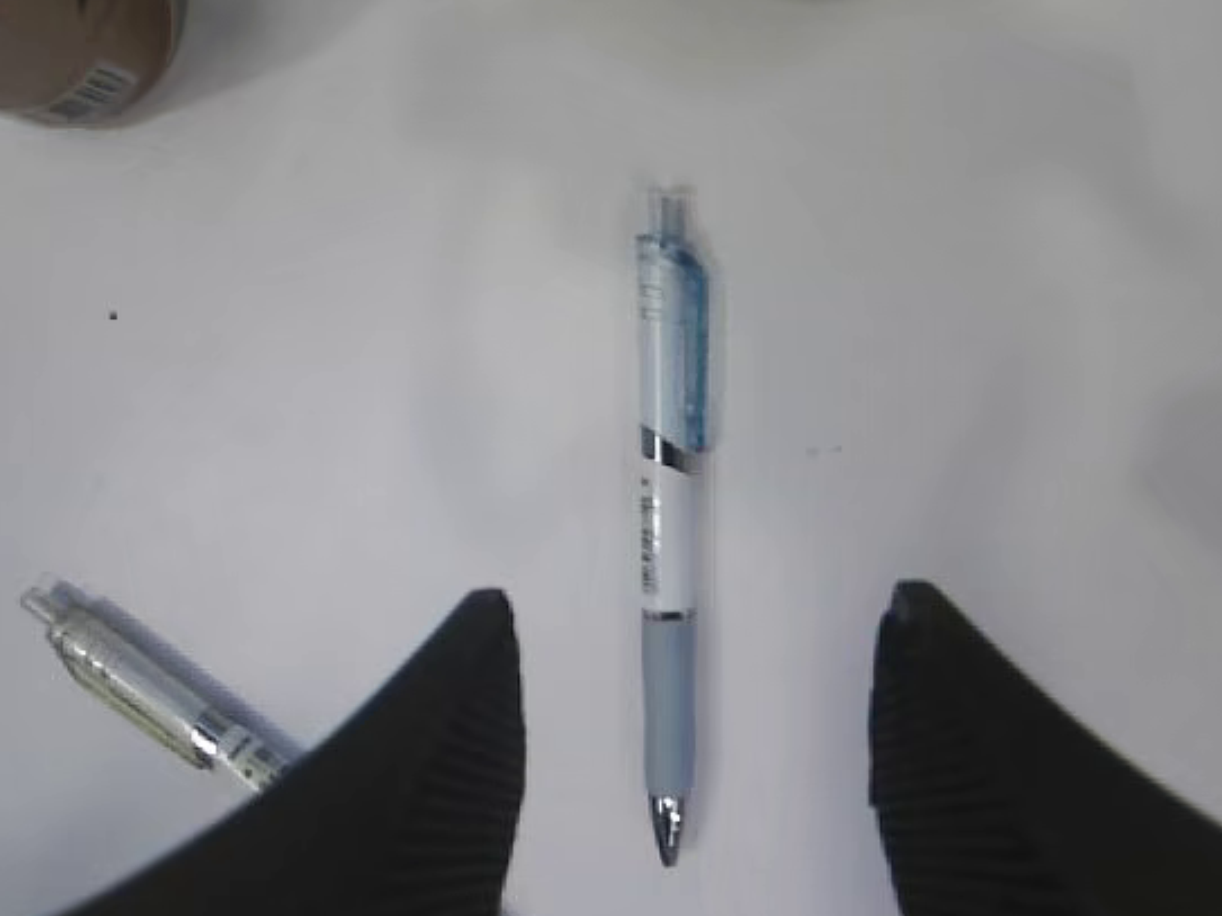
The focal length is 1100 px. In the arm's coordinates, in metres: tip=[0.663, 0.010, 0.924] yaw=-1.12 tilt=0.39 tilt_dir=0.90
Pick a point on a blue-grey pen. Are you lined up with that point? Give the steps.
Blue-grey pen: at (669, 271)
Going straight down, the gripper lands at: (780, 450)
Gap right in the image ~ -0.025 m
Gap up in the image ~ 0.041 m
Image right, in the arm's axes = (cos(yaw), sin(yaw)) = (cos(-1.12), sin(-1.12)) = (0.436, -0.900)
Image up, in the arm's axes = (-sin(yaw), cos(yaw)) = (0.900, 0.436)
Move = gap right * image right + gap up * image up = -0.025 * (0.436, -0.900) + 0.041 * (0.900, 0.436) = (0.026, 0.040) m
Goal = tip + move = (0.663, 0.010) + (0.026, 0.040) = (0.689, 0.050) m
Distance to move = sqrt(0.026**2 + 0.040**2) = 0.048 m
Lined up (within 0.02 m)? 0.048 >= 0.02, so no
